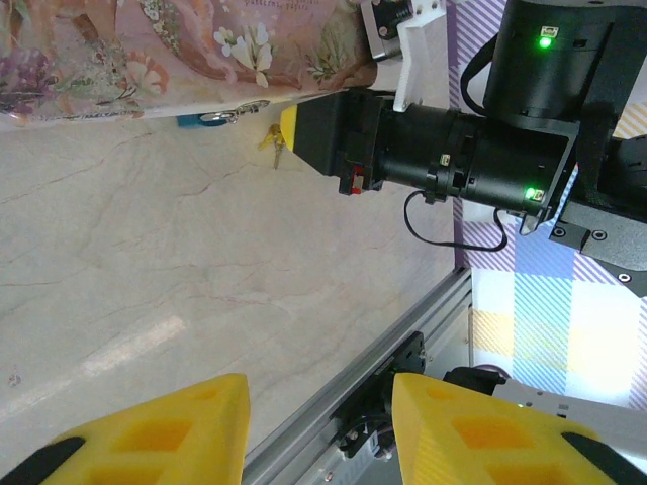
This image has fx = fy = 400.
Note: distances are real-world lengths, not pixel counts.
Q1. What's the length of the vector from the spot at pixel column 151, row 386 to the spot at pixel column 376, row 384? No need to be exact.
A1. Somewhere around 303 millimetres.

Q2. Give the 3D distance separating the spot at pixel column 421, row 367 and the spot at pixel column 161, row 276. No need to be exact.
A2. It comes to 446 millimetres.

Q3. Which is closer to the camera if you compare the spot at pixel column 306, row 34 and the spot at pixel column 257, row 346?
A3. The spot at pixel column 306, row 34, I think.

